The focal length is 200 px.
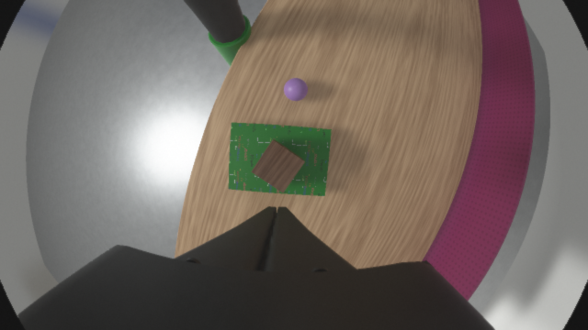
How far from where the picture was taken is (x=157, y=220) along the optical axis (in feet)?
4.044

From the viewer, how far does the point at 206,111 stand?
1.151 metres

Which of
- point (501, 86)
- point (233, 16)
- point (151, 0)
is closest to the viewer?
point (233, 16)

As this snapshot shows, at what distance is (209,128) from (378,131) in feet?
1.120

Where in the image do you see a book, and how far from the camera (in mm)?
(290,137), 337 mm

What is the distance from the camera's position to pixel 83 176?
115.2cm

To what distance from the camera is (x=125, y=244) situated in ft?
4.113

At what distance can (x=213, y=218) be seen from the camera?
0.382 meters

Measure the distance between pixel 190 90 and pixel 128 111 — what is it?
0.615 metres

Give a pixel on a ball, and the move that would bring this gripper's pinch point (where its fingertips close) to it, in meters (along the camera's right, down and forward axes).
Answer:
(295,89), offset (0.013, -0.162, 0.189)

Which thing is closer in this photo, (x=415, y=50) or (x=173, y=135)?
(x=415, y=50)

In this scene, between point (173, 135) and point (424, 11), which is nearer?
point (424, 11)

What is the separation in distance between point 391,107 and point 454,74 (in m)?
0.250

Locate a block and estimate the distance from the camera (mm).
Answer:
(277, 166), 285 mm

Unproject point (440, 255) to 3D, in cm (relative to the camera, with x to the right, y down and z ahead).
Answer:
(41.3, 25.5, 40.4)

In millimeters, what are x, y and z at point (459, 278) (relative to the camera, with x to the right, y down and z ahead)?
(412, 282, 304)

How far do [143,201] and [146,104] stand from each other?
748 millimetres

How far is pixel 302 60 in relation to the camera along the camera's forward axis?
13.69 inches

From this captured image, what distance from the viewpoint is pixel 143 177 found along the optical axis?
118.6 cm

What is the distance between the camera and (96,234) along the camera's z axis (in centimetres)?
123.3
